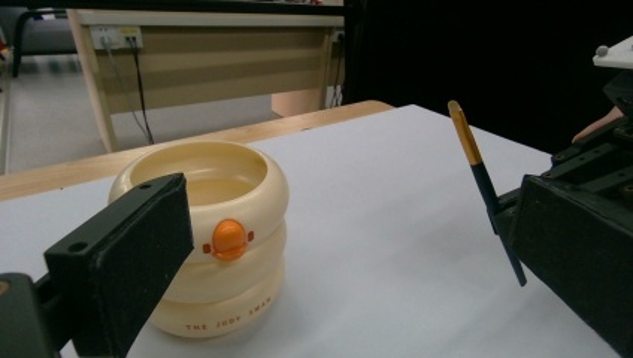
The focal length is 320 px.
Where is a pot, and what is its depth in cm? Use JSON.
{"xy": [226, 217], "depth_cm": 16.2}
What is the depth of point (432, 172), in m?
0.421
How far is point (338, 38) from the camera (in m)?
1.819
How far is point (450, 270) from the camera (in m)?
0.274
